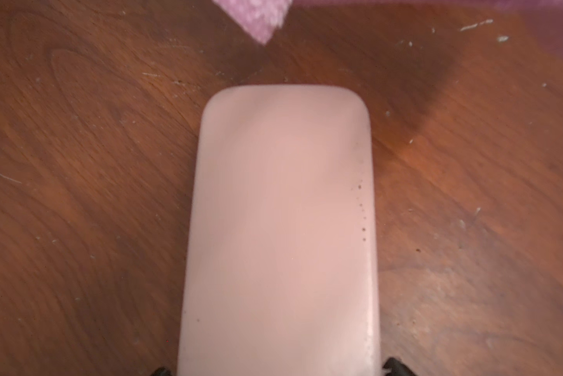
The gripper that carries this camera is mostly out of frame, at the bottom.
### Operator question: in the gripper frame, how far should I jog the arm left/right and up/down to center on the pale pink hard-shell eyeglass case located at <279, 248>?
Left by 0.002 m and up by 0.039 m

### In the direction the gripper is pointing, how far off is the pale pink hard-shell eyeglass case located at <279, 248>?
About 0.014 m

